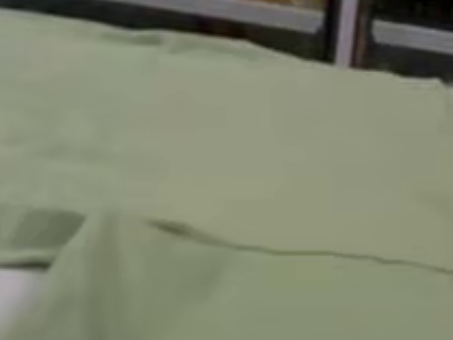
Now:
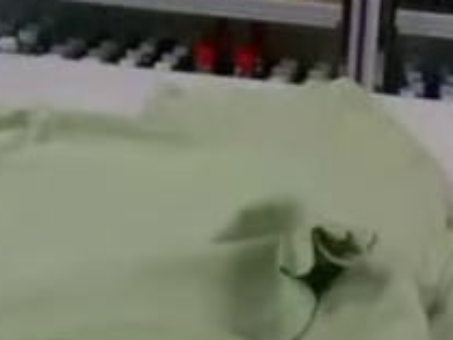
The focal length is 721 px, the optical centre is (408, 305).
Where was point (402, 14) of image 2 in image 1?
[378, 24]
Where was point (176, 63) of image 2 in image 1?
hidden
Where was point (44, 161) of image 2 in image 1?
[134, 103]
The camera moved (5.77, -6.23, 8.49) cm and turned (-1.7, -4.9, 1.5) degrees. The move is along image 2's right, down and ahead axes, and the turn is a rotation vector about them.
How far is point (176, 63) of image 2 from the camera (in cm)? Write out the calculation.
Same point in image 1: hidden, so can't triangulate
Estimated depth ≈ 142.4 cm
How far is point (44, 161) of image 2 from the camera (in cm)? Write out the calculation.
Same point in image 1: (134, 103)
Lens distortion: small
Without the rotation = (134, 103) rotated by (1.7, 4.9, -1.5) degrees = (195, 92)
Shift in x = 195 − 44 = 151 px
Pixels from centre = 195 − 408 = -213 px
Depth = (focal length × move right − pixels from centre × move ahead) ÷ shift = (721 × 5.77 − (-213) × 8.49) ÷ 151 = (4160.17 − (-1808.37)) ÷ 151 = 5968.54 ÷ 151 = 39.5 cm
